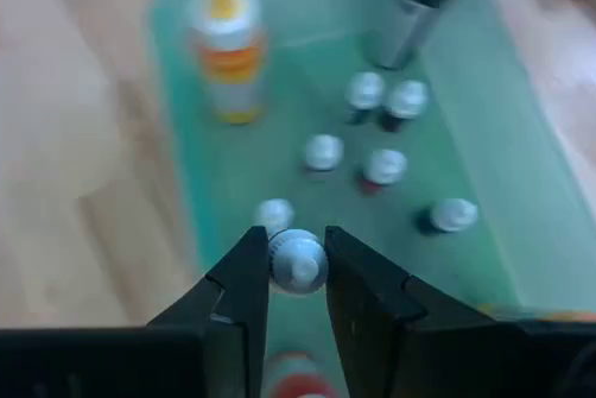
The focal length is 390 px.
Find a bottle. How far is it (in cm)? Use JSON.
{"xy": [227, 27], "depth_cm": 16.9}
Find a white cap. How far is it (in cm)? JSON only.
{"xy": [388, 162], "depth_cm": 21.2}
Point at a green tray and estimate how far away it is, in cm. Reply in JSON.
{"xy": [531, 261], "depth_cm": 23.9}
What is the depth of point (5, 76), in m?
0.270
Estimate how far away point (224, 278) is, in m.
0.075
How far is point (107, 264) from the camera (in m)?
0.238
